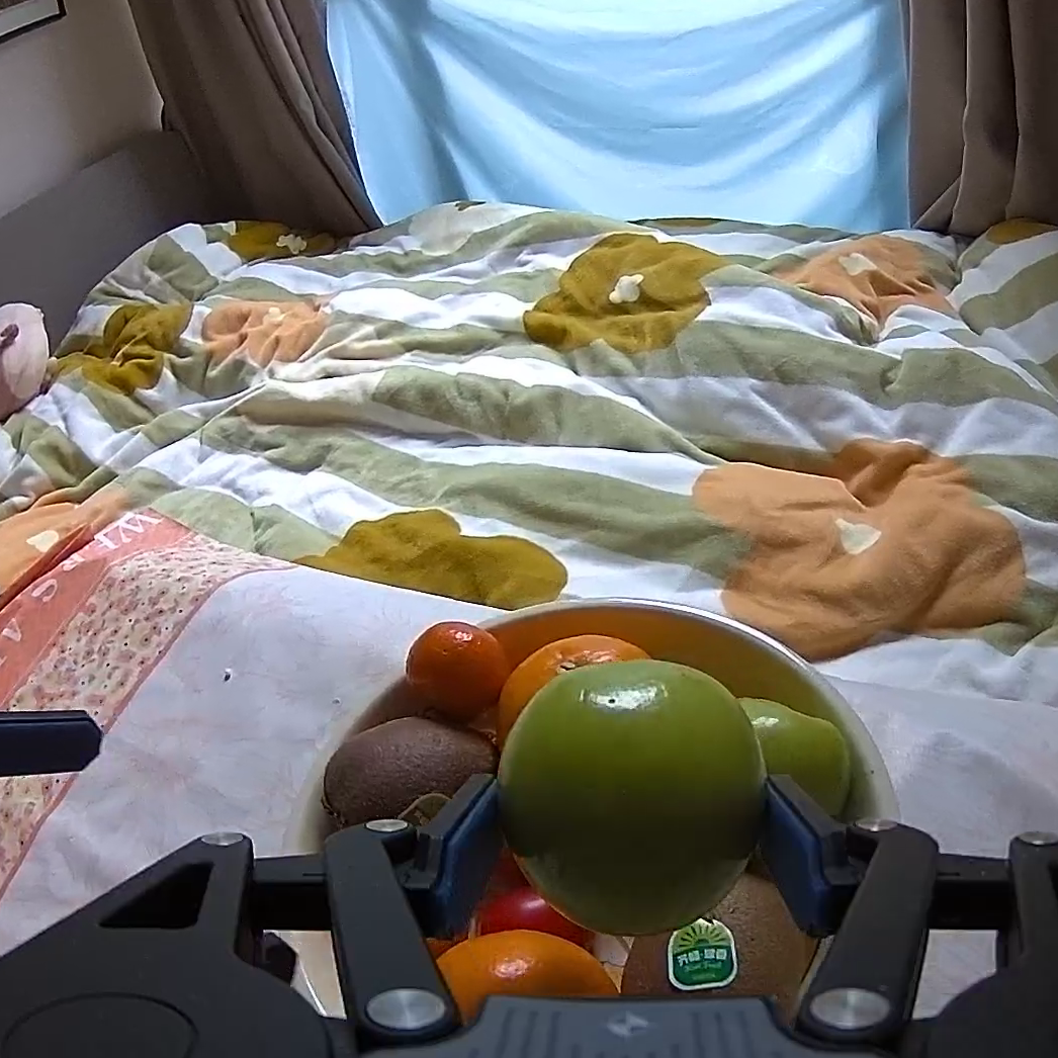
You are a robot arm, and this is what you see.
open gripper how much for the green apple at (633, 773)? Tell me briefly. Around 5 centimetres, I'd say.
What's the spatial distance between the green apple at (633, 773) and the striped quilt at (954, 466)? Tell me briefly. About 60 centimetres apart.
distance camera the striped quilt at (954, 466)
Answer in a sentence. It's 63 centimetres away.
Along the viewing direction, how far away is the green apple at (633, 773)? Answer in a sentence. The depth is 12 centimetres.
